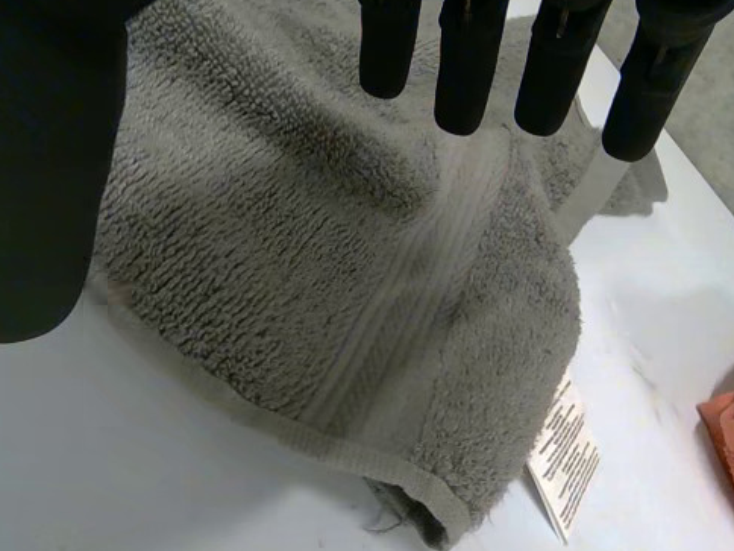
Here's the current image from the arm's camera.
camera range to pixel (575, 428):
8.8 inches
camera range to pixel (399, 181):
8.3 inches
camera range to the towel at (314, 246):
7.2 inches
